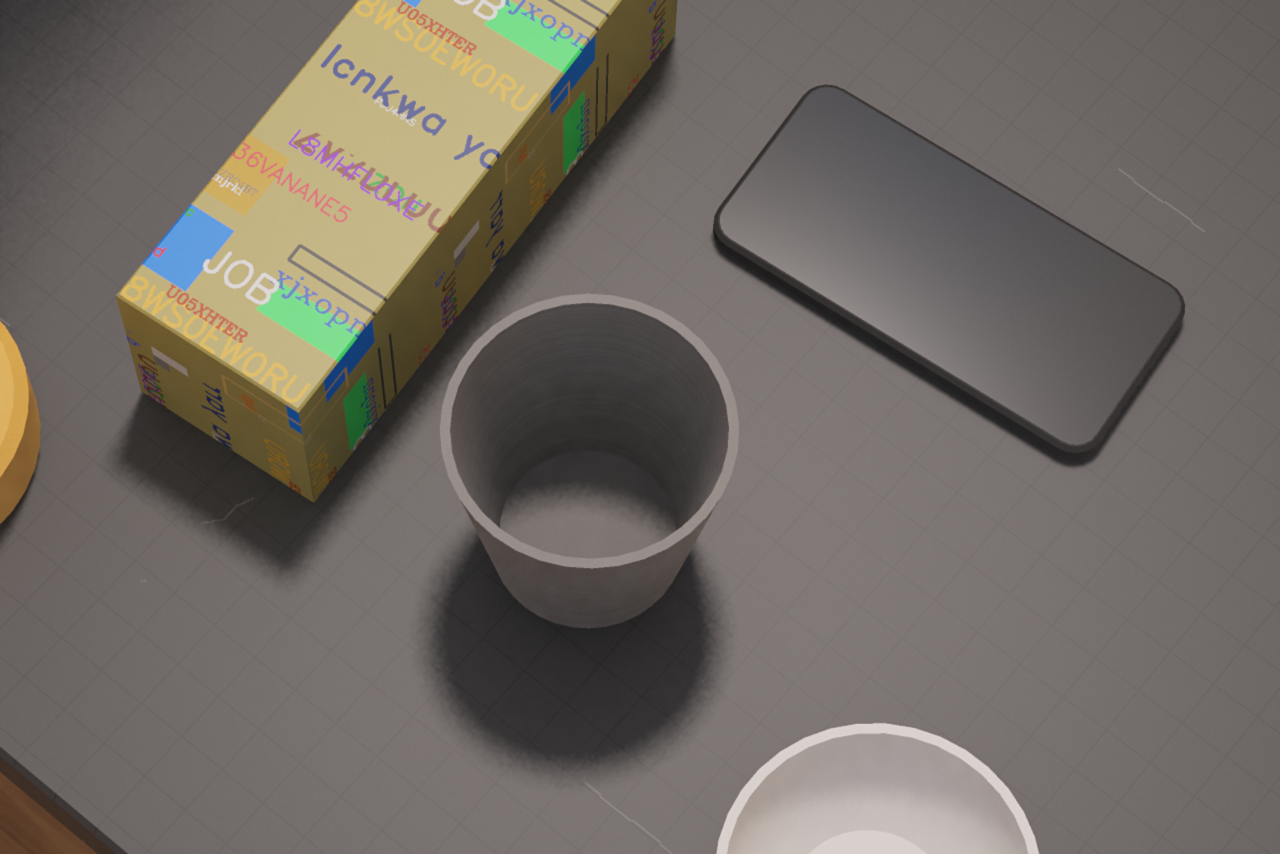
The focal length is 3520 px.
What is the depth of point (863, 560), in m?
1.110
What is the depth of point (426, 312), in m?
1.107
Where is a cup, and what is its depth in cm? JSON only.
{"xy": [589, 452], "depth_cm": 111.9}
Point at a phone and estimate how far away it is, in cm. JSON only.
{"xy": [949, 270], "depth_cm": 114.2}
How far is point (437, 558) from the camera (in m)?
1.108
